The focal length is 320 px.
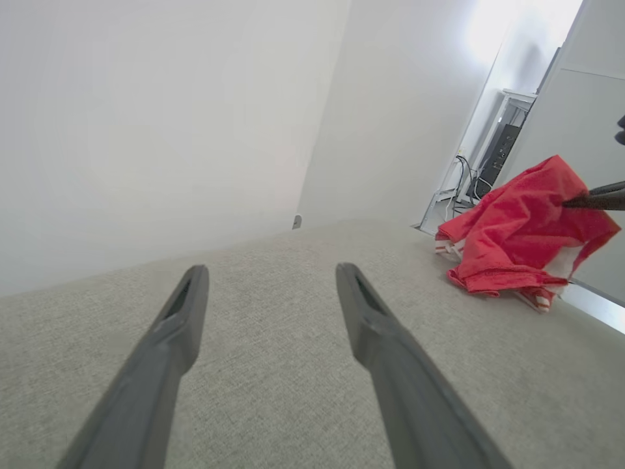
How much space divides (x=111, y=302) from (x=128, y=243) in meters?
0.218

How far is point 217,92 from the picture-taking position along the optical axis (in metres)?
0.422

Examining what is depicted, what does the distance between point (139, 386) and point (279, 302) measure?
0.213 metres

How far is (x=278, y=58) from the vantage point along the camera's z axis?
48.0 centimetres

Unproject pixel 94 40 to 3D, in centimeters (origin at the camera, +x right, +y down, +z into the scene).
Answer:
(-22.0, -19.7, 28.9)

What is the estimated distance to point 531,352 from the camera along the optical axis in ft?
1.000

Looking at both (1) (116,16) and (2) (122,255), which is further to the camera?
(2) (122,255)

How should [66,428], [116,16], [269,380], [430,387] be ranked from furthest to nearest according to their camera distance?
[116,16]
[269,380]
[66,428]
[430,387]

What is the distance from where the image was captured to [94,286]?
0.797 feet

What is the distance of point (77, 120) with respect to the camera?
31.1 centimetres

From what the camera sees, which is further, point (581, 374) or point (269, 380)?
point (581, 374)

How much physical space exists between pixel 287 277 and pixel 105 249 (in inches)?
10.52

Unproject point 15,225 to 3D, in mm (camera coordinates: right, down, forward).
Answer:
(-322, -9, 308)

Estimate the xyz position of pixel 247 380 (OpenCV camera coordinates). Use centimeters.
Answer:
(-4.0, 9.0, 19.7)

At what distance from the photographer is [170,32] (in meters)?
0.342

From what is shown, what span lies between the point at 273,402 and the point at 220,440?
0.122 feet

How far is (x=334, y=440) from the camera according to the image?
0.179 meters

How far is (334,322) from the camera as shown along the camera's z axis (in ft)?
0.876

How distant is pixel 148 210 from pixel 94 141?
11.8cm

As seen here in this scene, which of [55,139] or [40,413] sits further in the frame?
[55,139]

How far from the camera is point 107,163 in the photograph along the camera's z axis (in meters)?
0.356

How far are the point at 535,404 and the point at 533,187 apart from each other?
0.966 feet

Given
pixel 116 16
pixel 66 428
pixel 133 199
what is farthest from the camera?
pixel 133 199
